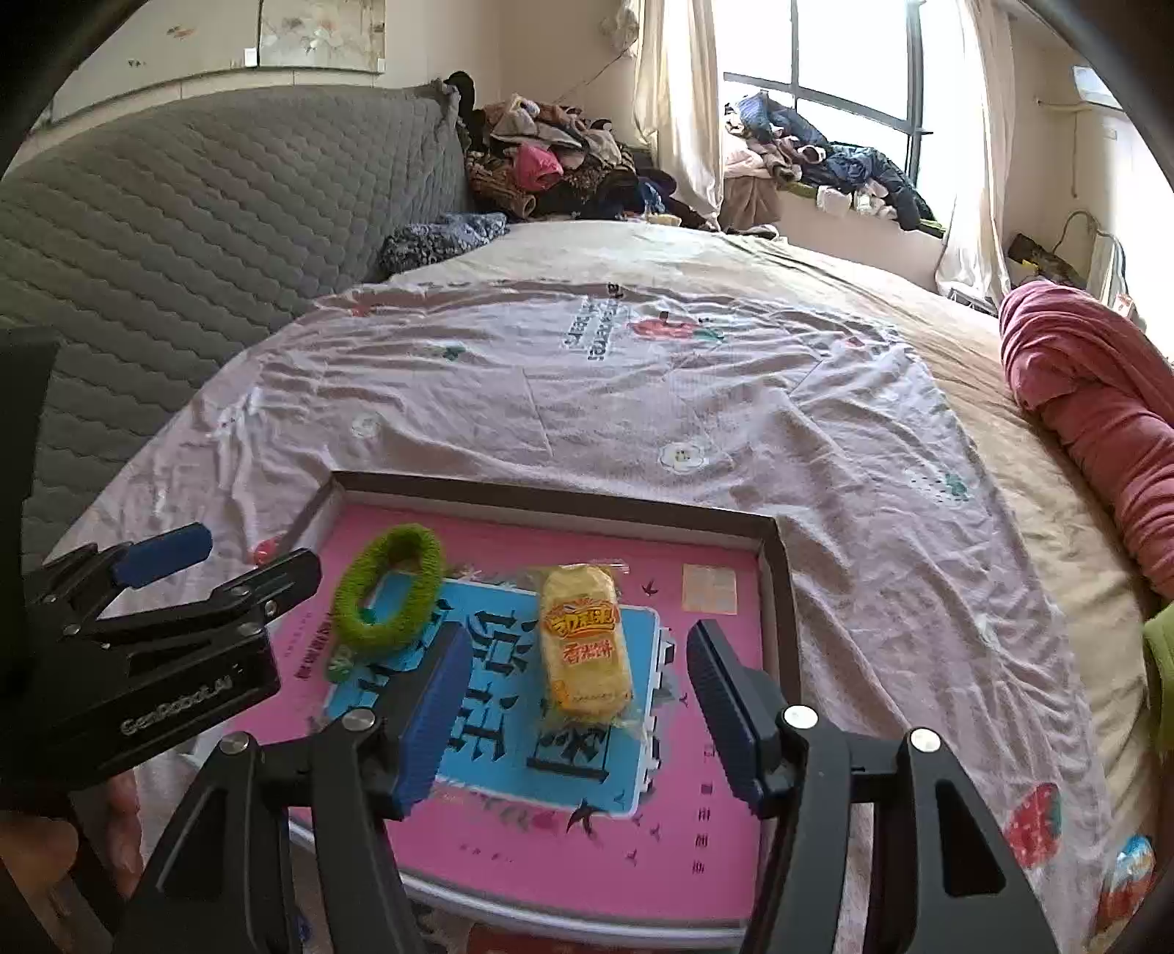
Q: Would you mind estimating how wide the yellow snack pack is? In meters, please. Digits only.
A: 0.039
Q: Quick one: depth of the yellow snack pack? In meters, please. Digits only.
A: 0.202
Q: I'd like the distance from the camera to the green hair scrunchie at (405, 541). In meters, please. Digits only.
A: 0.261
